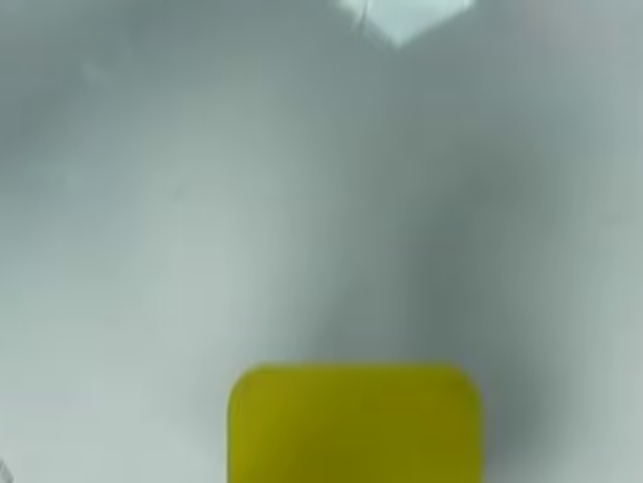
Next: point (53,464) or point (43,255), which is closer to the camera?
Point (53,464) is closer.

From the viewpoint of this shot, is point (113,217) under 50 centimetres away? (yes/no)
yes

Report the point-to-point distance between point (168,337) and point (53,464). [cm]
roughly 6.5 centimetres

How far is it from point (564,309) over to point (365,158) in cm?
roughly 9.2 centimetres

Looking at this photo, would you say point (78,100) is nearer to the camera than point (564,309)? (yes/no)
no

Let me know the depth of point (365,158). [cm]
Its depth is about 19.5 centimetres.

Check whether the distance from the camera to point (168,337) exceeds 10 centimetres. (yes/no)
yes

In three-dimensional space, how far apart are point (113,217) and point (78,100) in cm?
Around 6.5 centimetres.

